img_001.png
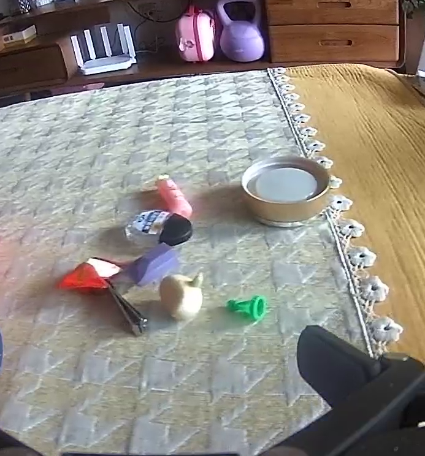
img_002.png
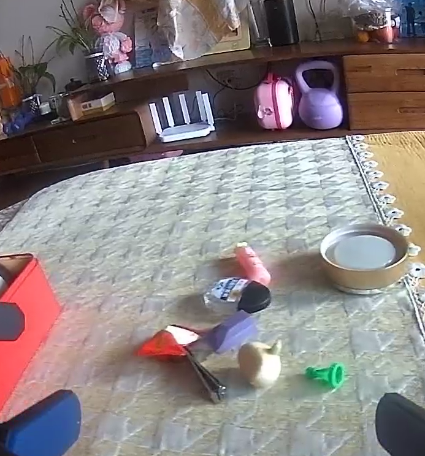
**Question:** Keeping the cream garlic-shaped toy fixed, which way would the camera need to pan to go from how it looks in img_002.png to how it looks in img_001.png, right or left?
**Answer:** right

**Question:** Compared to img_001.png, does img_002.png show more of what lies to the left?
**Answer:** yes

